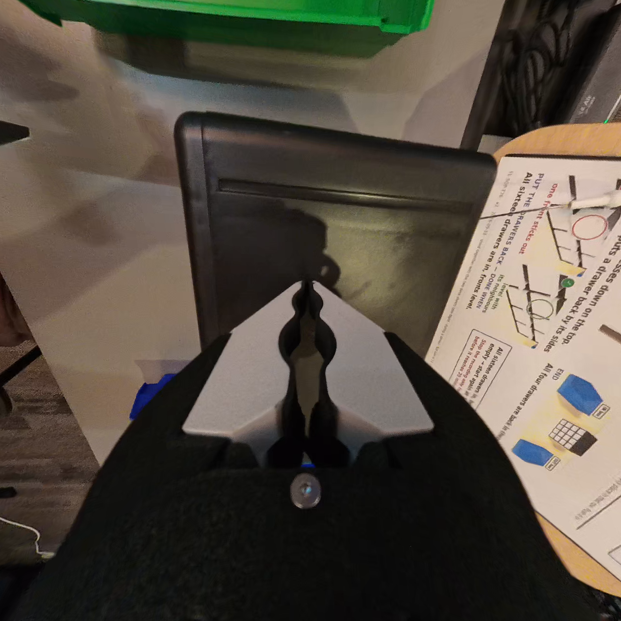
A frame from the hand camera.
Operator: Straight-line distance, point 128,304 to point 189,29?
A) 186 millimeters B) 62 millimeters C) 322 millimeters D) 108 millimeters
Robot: C)
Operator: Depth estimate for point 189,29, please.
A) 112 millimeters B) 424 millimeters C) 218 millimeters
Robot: C)
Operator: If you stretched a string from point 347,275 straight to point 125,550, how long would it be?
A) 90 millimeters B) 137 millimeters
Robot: B)
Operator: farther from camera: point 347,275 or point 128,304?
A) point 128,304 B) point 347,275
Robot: A)
